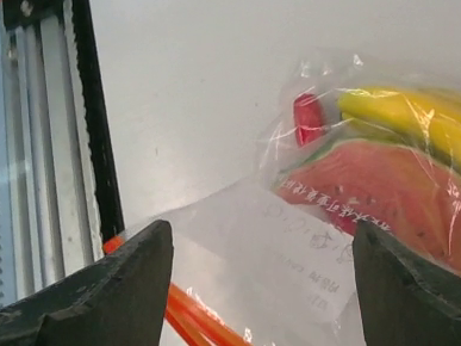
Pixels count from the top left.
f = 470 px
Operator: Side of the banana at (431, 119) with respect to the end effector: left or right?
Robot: right
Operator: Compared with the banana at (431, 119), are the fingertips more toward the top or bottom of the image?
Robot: bottom
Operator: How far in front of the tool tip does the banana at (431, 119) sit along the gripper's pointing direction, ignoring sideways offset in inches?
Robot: 5
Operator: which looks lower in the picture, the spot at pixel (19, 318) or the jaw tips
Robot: the spot at pixel (19, 318)
